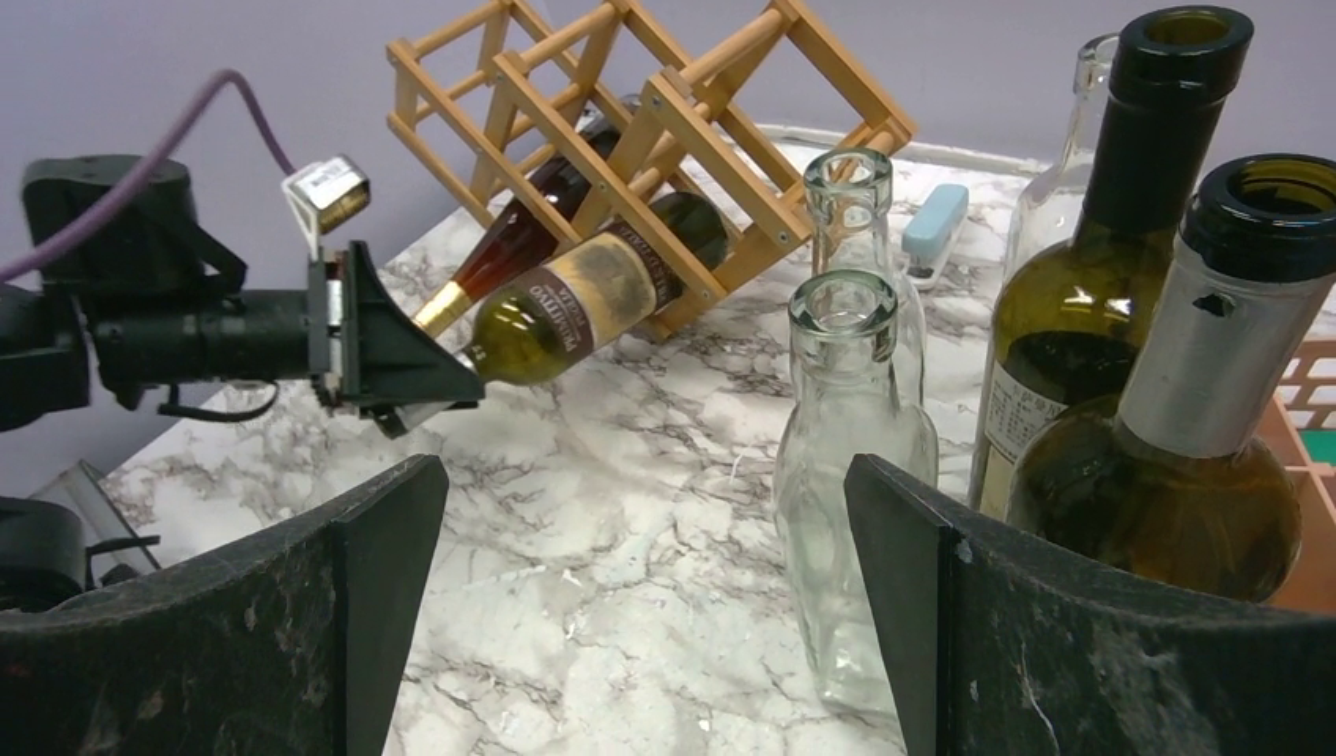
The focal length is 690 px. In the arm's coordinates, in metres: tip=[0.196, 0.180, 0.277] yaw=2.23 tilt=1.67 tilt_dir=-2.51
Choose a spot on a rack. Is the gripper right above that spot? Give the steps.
Rack: at (662, 95)
Where the gripper would land: below the picture
Error right in the picture: about -0.006 m
Error up in the picture: about 0.287 m
Picture right, in the arm's axes = (cos(yaw), sin(yaw)) = (cos(2.23), sin(2.23)) = (-0.612, 0.790)
Picture up, in the arm's axes = (-sin(yaw), cos(yaw)) = (-0.790, -0.612)
Move = error right * picture right + error up * picture up = -0.006 * (-0.612, 0.790) + 0.287 * (-0.790, -0.612) = (-0.223, -0.180) m
Target = tip + move = (0.196, 0.180) + (-0.223, -0.180) = (-0.027, 0.000) m
Distance to move = sqrt((-0.223)^2 + (-0.180)^2) = 0.287 m
Lined up (within 0.02 m)? 0.287 >= 0.02, so no
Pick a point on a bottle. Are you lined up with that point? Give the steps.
Bottle: at (560, 307)
Where the gripper would land: below the picture
Error right in the picture: about -0.105 m
Error up in the picture: about 0.269 m
Picture right, in the arm's axes = (cos(yaw), sin(yaw)) = (cos(2.23), sin(2.23)) = (-0.612, 0.790)
Picture up, in the arm's axes = (-sin(yaw), cos(yaw)) = (-0.790, -0.612)
Move = error right * picture right + error up * picture up = -0.105 * (-0.612, 0.790) + 0.269 * (-0.790, -0.612) = (-0.148, -0.248) m
Target = tip + move = (0.196, 0.180) + (-0.148, -0.248) = (0.048, -0.068) m
Distance to move = sqrt((-0.148)^2 + (-0.248)^2) = 0.289 m
Lined up (within 0.02 m)? 0.289 >= 0.02, so no
